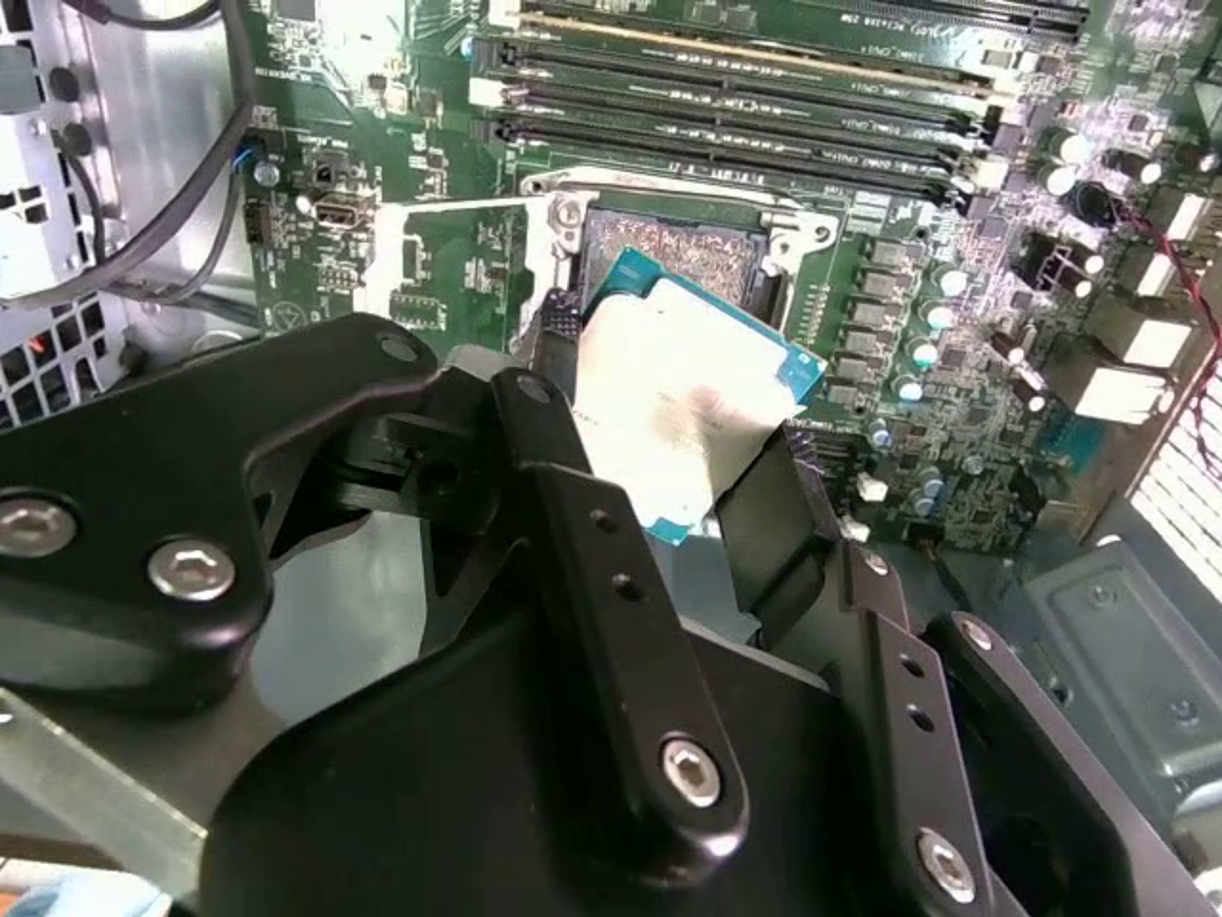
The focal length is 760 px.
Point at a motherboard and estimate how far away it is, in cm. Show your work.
Location: (944, 190)
Edge pixels: (256, 276), (1186, 276)
Span in the image = 1186 − 256 = 930 px
Real span ≈ 30.4 cm
Depth = focal length × real span / span in the image = 760 × 30.4 / 930 = 24.8 cm
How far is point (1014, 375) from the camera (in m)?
0.269
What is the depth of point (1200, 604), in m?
0.216
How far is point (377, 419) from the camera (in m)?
0.098
